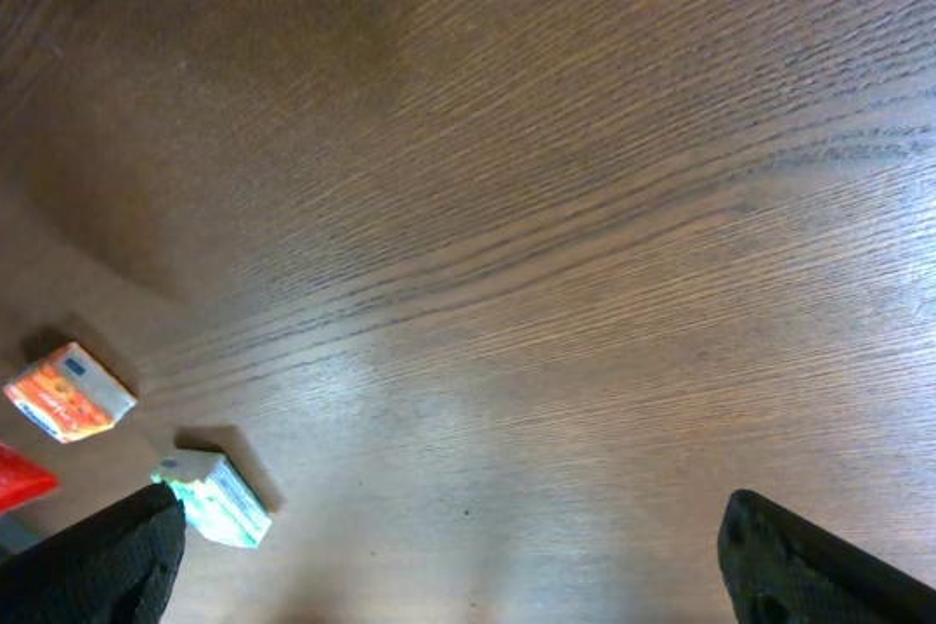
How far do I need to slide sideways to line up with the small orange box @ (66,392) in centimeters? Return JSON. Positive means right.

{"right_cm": -22.9}

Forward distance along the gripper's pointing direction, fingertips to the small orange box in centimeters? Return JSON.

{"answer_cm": 20.8}

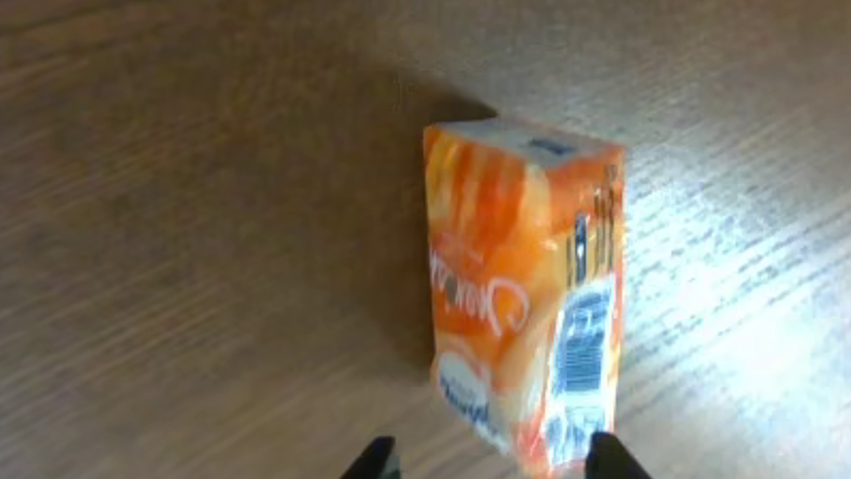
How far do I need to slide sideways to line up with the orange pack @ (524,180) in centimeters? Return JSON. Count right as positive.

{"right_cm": 0.6}

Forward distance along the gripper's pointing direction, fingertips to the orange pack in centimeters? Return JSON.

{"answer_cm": 5.5}

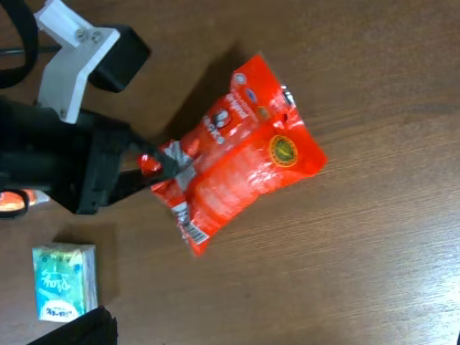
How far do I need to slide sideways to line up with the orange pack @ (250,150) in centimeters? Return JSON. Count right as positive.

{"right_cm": -3.2}

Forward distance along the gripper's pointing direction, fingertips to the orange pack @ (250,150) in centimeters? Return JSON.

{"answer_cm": 22.7}

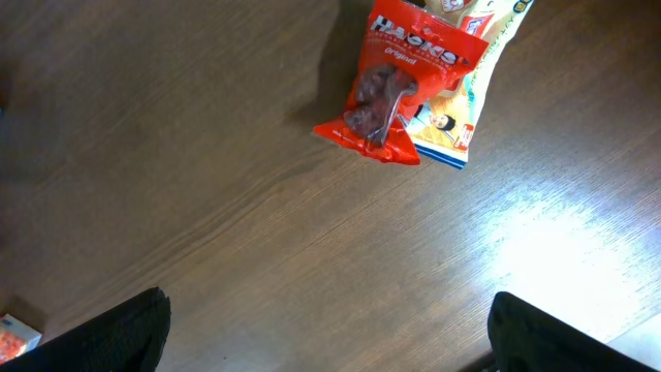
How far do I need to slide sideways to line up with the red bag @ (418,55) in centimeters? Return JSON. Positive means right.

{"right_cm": 8.1}

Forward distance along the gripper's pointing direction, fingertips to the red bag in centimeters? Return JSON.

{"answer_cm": 25.5}

